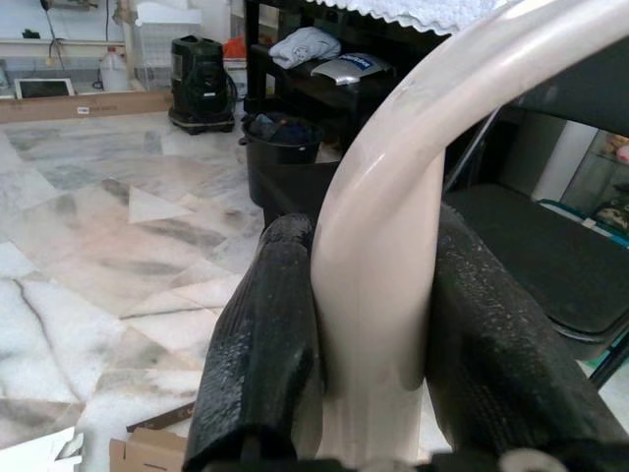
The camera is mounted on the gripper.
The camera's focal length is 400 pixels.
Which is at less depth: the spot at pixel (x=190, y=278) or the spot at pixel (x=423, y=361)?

spot at pixel (x=423, y=361)

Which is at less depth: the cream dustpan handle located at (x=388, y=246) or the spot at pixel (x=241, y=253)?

cream dustpan handle located at (x=388, y=246)

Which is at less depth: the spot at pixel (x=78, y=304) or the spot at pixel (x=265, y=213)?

spot at pixel (x=78, y=304)

